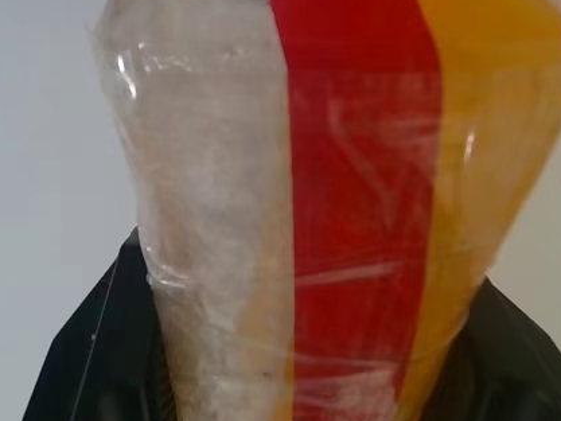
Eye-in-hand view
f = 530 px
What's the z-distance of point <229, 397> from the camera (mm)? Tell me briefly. Looks like 69 millimetres.
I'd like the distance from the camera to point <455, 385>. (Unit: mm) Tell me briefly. 69 millimetres from the camera.
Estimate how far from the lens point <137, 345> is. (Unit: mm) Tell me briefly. Looks like 63 millimetres.
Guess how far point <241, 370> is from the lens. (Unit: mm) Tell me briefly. I'd say 67 millimetres.
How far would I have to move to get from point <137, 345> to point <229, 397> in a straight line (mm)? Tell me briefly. 14 millimetres or so.
